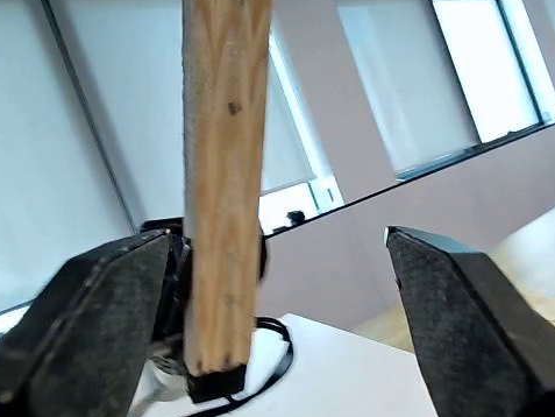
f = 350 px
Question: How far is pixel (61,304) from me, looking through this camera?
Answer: Roughly 6.1 centimetres.

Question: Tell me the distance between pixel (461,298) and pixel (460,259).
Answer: Roughly 0.9 centimetres.

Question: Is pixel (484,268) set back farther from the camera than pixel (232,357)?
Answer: Nope.

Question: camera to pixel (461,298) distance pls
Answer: Roughly 6.4 centimetres.

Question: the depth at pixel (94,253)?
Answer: Roughly 7.3 centimetres.

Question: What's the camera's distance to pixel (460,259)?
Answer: Roughly 7.0 centimetres.

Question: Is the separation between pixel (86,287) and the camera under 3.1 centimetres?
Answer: Nope.

